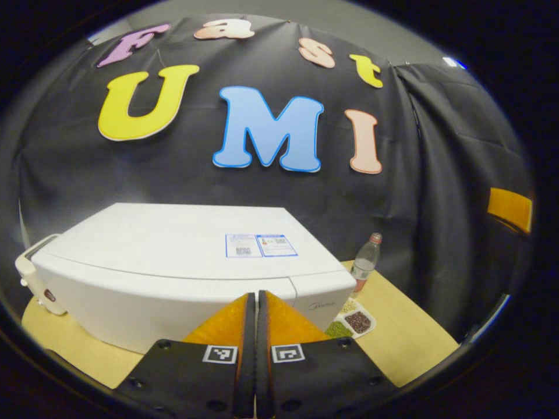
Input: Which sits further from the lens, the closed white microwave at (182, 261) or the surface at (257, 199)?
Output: The surface at (257, 199).
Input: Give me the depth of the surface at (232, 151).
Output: 523 mm.
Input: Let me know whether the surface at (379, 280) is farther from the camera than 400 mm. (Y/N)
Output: Y.
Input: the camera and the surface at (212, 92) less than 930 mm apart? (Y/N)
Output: Y.
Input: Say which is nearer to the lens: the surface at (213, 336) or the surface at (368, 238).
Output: The surface at (213, 336).
